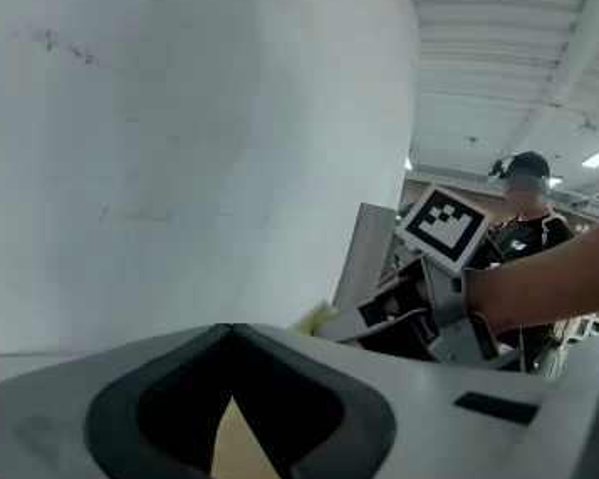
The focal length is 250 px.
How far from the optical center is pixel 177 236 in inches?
11.80

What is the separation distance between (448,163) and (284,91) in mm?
5373

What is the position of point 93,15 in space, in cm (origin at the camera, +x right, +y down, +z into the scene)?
(-17.6, -20.7, 12.4)

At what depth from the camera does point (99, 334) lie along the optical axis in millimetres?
236

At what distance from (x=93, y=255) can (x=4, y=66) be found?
0.203m

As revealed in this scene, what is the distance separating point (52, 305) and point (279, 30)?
1.688 ft

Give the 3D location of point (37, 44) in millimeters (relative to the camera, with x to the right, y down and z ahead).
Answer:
(-206, -161, 96)

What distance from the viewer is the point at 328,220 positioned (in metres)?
0.724

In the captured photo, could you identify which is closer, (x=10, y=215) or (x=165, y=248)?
(x=10, y=215)

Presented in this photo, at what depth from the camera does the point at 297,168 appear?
510mm

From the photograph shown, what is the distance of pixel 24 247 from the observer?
14.3cm

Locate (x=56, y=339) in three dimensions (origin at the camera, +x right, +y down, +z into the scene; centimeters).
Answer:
(-25.0, 12.3, 18.8)

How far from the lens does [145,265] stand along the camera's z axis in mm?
269

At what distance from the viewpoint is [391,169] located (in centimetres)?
135.2

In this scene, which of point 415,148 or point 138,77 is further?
point 415,148

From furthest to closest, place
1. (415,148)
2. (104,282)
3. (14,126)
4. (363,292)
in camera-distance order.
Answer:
(415,148), (363,292), (104,282), (14,126)

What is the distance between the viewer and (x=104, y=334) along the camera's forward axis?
0.794 ft

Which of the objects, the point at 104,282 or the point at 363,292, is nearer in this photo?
the point at 104,282

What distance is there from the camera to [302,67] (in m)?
0.431

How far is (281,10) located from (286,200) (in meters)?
0.353

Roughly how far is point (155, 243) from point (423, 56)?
290.0 cm

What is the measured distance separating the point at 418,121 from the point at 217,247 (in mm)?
3994

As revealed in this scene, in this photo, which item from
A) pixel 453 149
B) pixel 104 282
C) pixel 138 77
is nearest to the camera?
pixel 138 77
